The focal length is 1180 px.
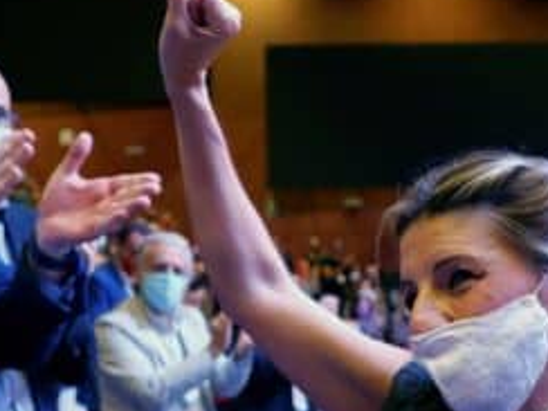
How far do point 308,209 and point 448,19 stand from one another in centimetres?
237

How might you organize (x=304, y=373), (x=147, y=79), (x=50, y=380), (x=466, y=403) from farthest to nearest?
1. (x=147, y=79)
2. (x=50, y=380)
3. (x=304, y=373)
4. (x=466, y=403)

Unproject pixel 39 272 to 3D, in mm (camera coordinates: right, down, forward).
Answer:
(-335, 97, 1726)

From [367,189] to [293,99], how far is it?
1143 millimetres

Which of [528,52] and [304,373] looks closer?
[304,373]

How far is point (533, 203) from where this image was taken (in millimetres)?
1400

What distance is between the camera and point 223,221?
1.51 meters

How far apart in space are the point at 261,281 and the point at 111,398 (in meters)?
2.53

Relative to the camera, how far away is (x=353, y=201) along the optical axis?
458 inches

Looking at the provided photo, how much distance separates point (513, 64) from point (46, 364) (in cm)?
995

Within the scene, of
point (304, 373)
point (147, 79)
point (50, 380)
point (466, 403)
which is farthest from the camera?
point (147, 79)

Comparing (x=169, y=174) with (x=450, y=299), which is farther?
(x=169, y=174)

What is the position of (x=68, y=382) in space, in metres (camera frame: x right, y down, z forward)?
(-0.37, 0.32, 2.18)

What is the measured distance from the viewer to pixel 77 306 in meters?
1.86

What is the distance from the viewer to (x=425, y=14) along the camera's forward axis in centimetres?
1181

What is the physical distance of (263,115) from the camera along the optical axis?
11857 mm

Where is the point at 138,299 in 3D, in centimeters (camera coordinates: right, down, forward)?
(-48, 33, 423)

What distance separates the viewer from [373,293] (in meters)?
8.04

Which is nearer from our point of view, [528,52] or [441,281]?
[441,281]

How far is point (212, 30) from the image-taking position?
1440 mm

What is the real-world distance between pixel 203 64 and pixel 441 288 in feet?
1.31

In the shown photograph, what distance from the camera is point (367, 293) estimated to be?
789cm

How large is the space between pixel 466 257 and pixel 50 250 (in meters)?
0.62
